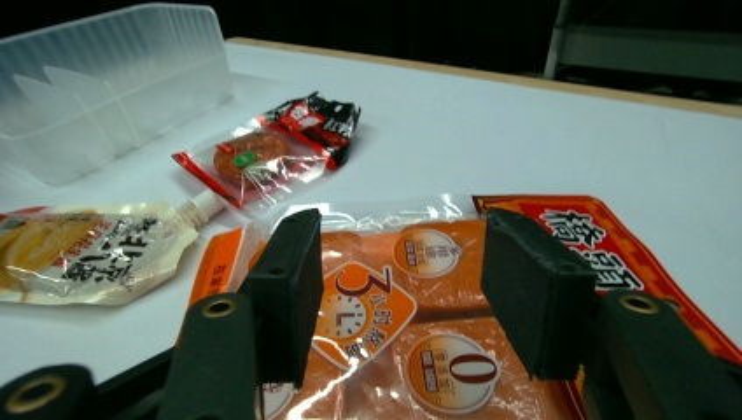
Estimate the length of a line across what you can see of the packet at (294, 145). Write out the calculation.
True size ≈ 13.9 cm
Endpoints: (207, 186), (358, 116)
Size in the image = √((358 − 207)² + (186 − 116)²) = 166 px
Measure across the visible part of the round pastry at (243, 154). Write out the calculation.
True size ≈ 5.8 cm
Endpoints: (218, 169), (279, 134)
Size in the image = √((279 − 218)² + (169 − 134)²) = 70 px
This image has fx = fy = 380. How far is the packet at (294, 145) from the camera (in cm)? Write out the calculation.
Distance = focal length × true size ÷ size in the image = 380 × 13.9 ÷ 166 = 31.8 cm
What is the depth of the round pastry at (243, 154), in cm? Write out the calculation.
Distance = focal length × true size ÷ size in the image = 380 × 5.8 ÷ 70 = 31.5 cm
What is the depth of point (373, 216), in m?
0.255
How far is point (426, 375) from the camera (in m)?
0.151
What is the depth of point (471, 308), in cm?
17.6
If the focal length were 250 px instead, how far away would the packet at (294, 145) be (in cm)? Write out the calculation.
Distance = focal length × true size ÷ size in the image = 250 × 13.9 ÷ 166 = 20.9 cm
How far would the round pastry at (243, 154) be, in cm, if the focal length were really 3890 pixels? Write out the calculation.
Distance = focal length × true size ÷ size in the image = 3890 × 5.8 ÷ 70 = 322.3 cm
